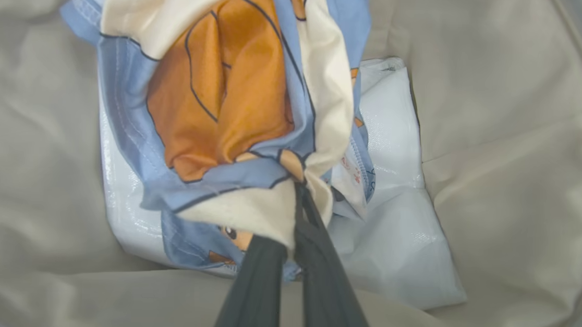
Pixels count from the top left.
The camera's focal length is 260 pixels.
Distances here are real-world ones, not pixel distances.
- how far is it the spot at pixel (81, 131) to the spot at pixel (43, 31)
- Approx. 73mm
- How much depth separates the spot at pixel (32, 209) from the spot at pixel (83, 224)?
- Approx. 34mm
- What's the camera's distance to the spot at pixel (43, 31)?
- Approx. 151mm
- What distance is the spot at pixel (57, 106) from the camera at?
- Approx. 178mm
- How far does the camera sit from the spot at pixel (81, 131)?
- Approx. 198mm
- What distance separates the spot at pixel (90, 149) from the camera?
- Approx. 207mm
